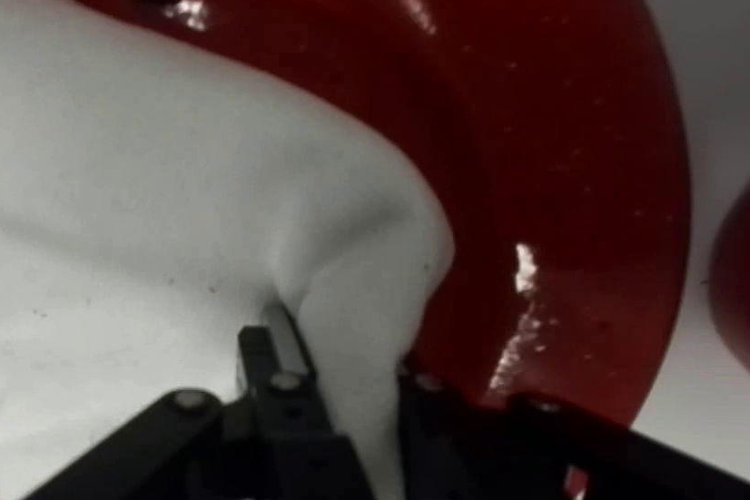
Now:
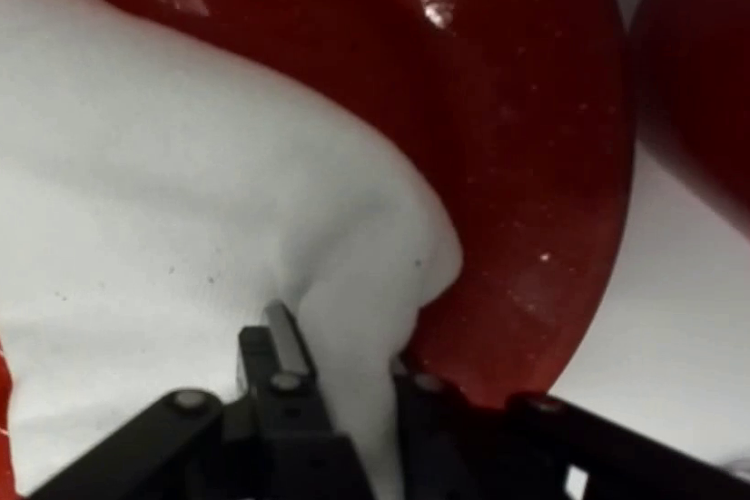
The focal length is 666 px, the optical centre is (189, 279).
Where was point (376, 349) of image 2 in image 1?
on the gripper
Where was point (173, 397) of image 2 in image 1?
on the gripper
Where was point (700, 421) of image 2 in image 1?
out of view
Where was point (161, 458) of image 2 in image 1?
on the gripper
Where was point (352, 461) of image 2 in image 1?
on the gripper
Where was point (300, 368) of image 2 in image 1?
on the gripper
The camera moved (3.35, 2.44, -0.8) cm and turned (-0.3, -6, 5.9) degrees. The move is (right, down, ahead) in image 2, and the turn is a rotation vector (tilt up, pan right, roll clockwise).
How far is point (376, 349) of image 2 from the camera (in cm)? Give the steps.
Match in image 1: it moves with the camera, so can't triangulate
Estimated depth ≈ 13.9 cm
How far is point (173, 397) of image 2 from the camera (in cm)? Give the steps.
Match in image 1: it moves with the camera, so can't triangulate
Estimated depth ≈ 12.1 cm
